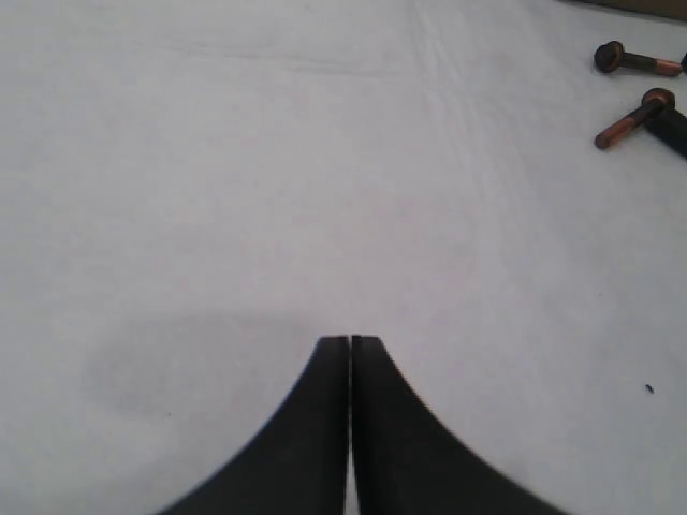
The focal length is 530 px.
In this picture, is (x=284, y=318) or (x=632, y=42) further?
(x=632, y=42)

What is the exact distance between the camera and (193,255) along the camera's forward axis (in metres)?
0.22

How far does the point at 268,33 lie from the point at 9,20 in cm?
13.2

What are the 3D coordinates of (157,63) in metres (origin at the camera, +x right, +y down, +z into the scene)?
(-0.097, -0.089, 0.278)

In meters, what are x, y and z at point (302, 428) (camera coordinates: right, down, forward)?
(-0.006, 0.029, 0.079)

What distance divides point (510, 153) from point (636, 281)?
9.4cm

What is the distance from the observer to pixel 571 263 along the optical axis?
269 millimetres

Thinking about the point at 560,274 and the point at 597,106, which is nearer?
the point at 560,274

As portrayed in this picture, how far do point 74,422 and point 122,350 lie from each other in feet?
0.09

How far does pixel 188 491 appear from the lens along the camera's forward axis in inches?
6.85

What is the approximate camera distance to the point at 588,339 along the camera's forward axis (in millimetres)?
245

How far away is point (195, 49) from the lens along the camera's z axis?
0.29 m

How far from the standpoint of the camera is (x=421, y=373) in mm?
216

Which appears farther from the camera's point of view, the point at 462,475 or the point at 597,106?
the point at 597,106

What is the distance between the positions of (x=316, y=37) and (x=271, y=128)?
0.277ft

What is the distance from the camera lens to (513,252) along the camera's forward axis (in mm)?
264

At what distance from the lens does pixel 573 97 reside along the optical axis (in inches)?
13.81

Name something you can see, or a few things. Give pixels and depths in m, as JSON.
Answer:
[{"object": "rusty copper-coloured flanged bolt", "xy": [633, 59], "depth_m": 0.376}]
